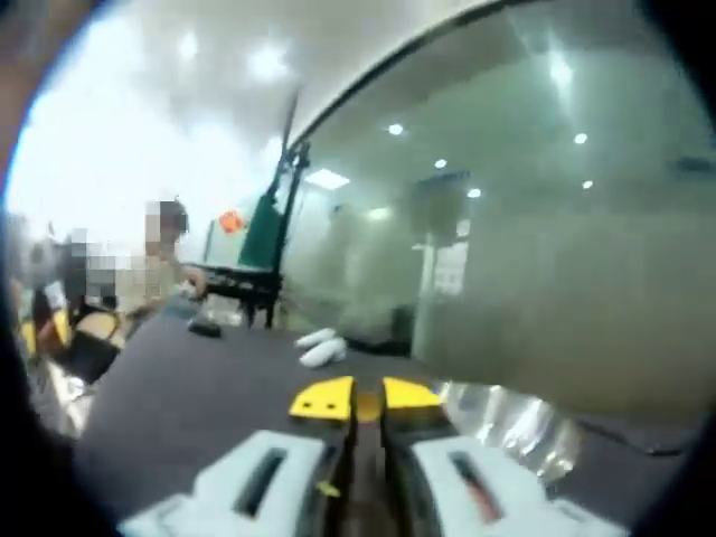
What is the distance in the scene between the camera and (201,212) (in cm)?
260.6

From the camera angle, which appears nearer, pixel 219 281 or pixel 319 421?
pixel 319 421

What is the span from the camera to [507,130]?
480 mm

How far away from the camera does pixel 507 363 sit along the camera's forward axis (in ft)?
1.454

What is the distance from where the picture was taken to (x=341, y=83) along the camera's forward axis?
1454 millimetres

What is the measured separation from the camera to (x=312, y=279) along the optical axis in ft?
4.307

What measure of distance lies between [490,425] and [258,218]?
0.854m

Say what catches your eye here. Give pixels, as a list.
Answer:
- small yellowish candy (369, 407)

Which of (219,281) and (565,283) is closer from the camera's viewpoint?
(565,283)

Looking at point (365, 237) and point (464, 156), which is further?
point (365, 237)

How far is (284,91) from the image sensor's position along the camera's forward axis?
2037 millimetres

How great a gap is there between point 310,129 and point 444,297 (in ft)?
6.889

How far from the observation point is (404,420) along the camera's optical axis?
70 millimetres

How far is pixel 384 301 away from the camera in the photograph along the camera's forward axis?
82.0 centimetres

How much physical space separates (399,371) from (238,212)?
3184 millimetres

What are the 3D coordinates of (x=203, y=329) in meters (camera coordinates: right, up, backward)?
(-0.419, -0.146, -0.475)

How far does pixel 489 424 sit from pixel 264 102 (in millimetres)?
3297

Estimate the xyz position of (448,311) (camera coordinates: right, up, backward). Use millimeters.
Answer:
(215, -108, -607)
